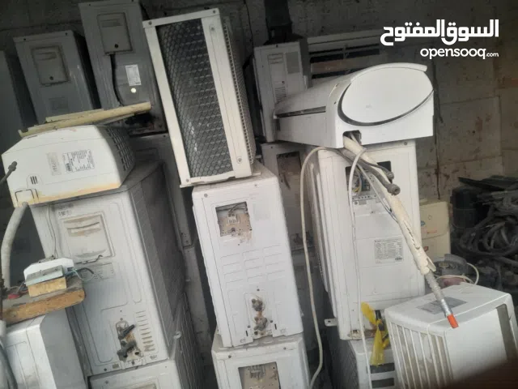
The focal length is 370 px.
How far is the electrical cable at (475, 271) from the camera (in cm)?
130.0
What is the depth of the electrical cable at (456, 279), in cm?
130.0
